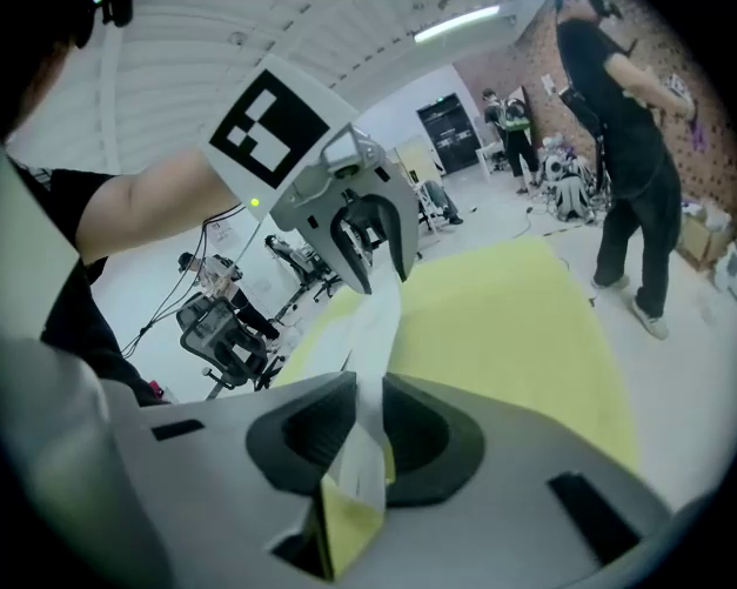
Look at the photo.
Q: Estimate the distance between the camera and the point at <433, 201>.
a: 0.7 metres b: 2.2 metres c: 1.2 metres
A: b
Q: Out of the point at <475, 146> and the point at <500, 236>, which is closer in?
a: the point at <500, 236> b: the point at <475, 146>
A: a
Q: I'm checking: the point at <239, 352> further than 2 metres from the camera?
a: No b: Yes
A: a
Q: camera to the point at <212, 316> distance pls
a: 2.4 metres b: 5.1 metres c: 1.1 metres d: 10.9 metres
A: c
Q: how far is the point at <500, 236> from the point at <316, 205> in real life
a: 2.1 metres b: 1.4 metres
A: a
